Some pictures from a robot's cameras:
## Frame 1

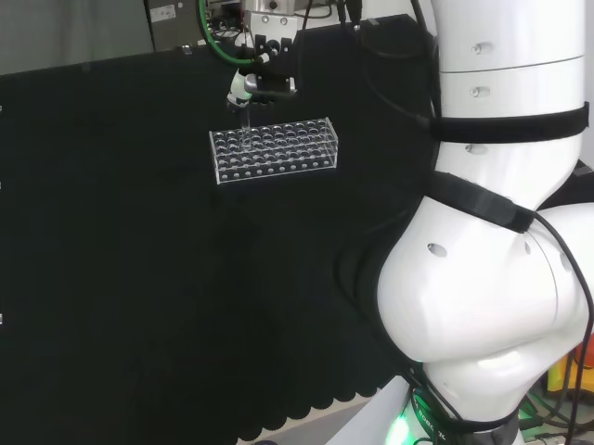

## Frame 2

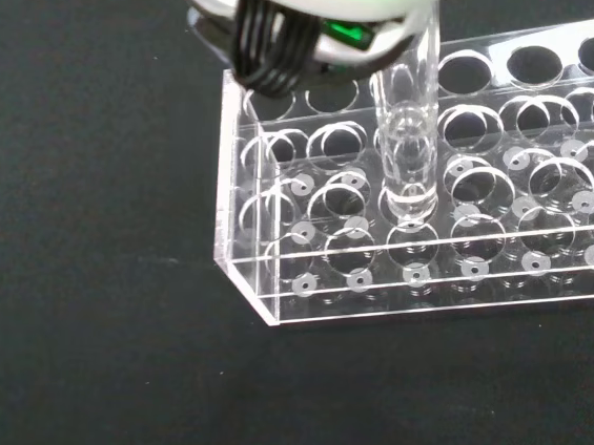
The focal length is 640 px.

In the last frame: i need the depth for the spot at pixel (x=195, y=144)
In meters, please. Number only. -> 0.321
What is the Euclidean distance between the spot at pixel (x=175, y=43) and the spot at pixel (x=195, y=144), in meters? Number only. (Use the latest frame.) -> 0.069
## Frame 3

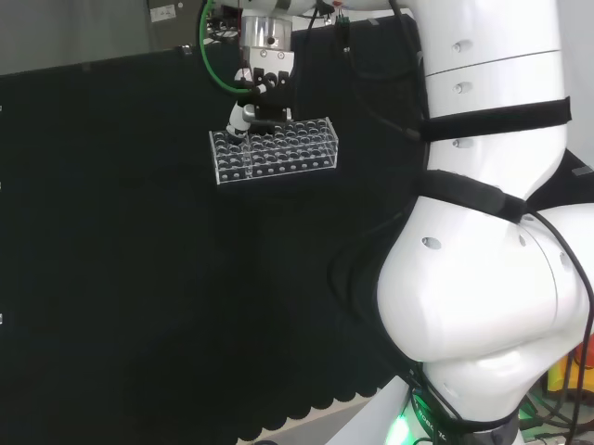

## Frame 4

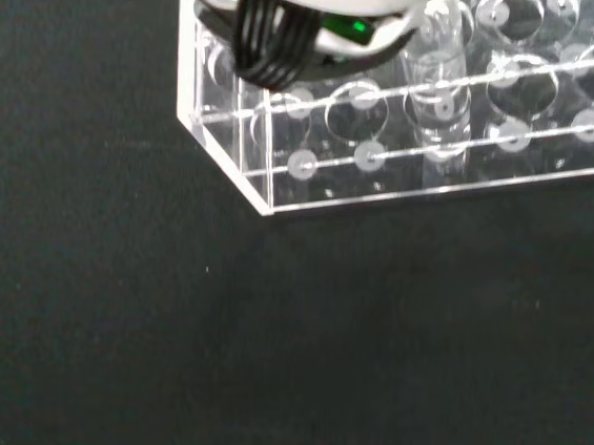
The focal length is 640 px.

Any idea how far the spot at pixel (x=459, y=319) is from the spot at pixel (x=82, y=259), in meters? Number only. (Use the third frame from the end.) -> 0.174
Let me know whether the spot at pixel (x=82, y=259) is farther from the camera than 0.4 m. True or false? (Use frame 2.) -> false
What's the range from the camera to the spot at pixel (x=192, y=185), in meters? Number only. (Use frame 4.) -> 0.236
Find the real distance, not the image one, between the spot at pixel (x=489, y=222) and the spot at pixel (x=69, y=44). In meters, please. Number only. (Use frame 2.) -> 0.255
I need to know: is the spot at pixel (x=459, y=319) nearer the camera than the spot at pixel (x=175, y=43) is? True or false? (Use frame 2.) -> true
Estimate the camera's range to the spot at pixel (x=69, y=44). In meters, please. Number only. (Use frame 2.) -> 0.369
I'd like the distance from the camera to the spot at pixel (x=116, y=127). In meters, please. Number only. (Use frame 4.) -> 0.253
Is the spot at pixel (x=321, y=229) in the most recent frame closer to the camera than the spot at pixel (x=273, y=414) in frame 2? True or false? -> true
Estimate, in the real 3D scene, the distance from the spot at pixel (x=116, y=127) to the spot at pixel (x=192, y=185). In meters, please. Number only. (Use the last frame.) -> 0.043
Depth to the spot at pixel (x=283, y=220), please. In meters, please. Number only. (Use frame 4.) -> 0.224
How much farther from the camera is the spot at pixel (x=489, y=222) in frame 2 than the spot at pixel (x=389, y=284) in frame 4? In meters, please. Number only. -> 0.048
